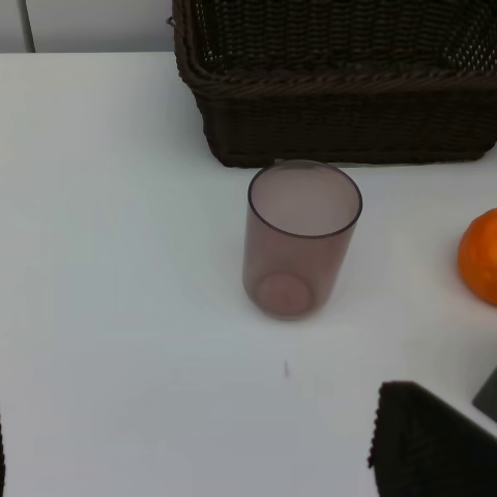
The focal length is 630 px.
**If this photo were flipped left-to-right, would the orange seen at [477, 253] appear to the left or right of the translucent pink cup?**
Left.

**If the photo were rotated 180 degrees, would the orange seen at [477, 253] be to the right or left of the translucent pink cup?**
Left.

